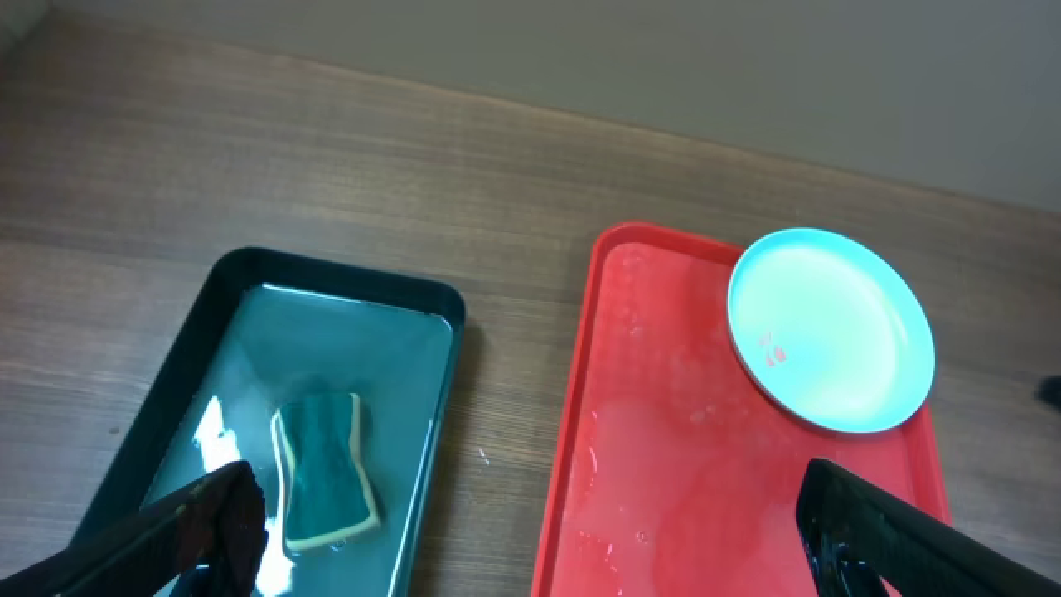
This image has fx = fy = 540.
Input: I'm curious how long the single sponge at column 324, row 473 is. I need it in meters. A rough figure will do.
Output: about 0.09m
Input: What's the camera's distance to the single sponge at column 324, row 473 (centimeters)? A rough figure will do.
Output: about 34cm
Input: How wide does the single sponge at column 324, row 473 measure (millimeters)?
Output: about 51mm
